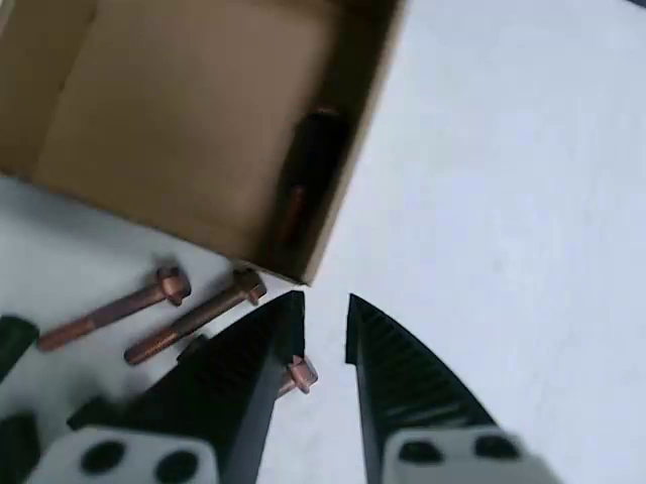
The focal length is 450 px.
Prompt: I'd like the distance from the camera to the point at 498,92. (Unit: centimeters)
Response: In camera coordinates, the point at 498,92 has a depth of 25.3 cm.

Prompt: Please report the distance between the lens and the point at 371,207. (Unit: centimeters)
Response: From the viewpoint of this photo, the point at 371,207 is 24.1 cm away.

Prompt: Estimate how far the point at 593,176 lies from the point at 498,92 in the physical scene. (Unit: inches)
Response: The point at 593,176 lies at a distance from the point at 498,92 of about 2.8 in.

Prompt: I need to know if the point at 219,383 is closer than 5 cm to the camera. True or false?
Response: False.

